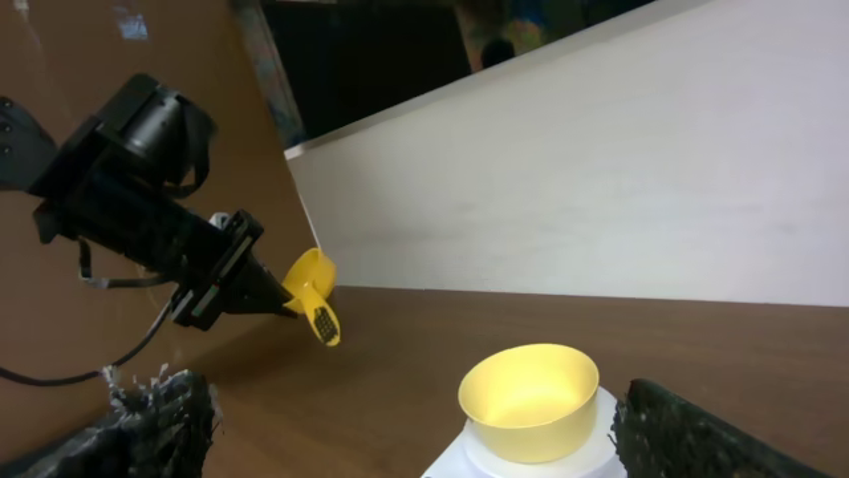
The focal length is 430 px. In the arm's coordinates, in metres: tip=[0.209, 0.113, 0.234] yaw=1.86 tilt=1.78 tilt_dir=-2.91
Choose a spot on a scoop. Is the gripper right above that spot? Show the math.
Scoop: pixel (316, 304)
Spot straight below the gripper: below the picture
Offset right in the picture ≈ -0.109 m
Offset up in the picture ≈ 0.259 m
Picture right, in the arm's axes = (cos(yaw), sin(yaw)) = (cos(1.86), sin(1.86)) = (-0.285, 0.958)
Picture up, in the arm's axes = (-sin(yaw), cos(yaw)) = (-0.958, -0.285)
Move = offset right × picture right + offset up × picture up = -0.109 × (-0.285, 0.958) + 0.259 × (-0.958, -0.285) = (-0.217, -0.178) m
Target = tip + move = (0.209, 0.113) + (-0.217, -0.178) = (-0.008, -0.065) m
Length of the move = √((-0.217)² + (-0.178)²) = 0.281 m
Lined up (within 0.02 m)? 0.281 ≥ 0.02, so no
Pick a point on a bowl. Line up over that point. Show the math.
Bowl: pixel (529, 400)
Spot straight below the gripper: below the picture
Offset right in the picture ≈ 0.046 m
Offset up in the picture ≈ 0.282 m
Picture right, in the arm's axes = (cos(yaw), sin(yaw)) = (cos(1.86), sin(1.86)) = (-0.285, 0.958)
Picture up, in the arm's axes = (-sin(yaw), cos(yaw)) = (-0.958, -0.285)
Move = offset right × picture right + offset up × picture up = 0.046 × (-0.285, 0.958) + 0.282 × (-0.958, -0.285) = (-0.283, -0.036) m
Target = tip + move = (0.209, 0.113) + (-0.283, -0.036) = (-0.074, 0.077) m
Length of the move = √((-0.283)² + (-0.036)²) = 0.285 m
Lined up to begin with (within 0.02 m)? 0.285 ≥ 0.02, so no
